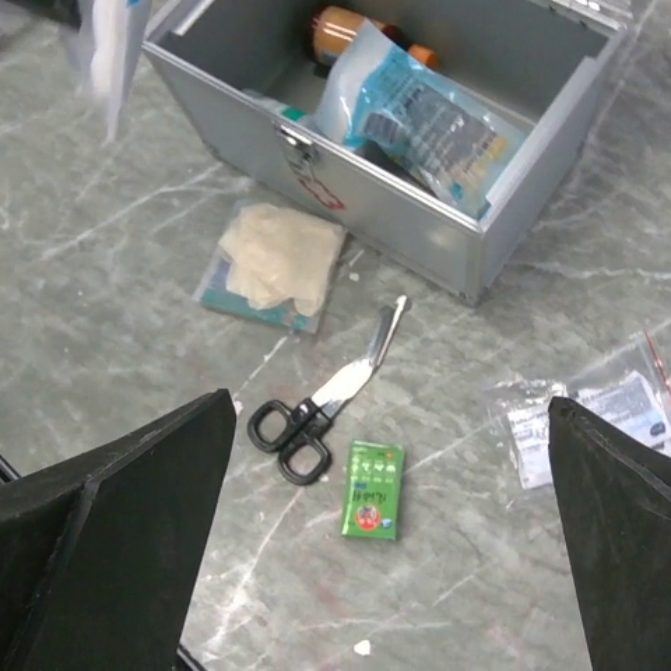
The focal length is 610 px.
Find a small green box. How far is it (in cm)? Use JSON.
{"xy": [375, 460], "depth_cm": 38.2}
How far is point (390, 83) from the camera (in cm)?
43.4
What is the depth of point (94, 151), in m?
0.492
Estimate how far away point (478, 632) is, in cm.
36.5
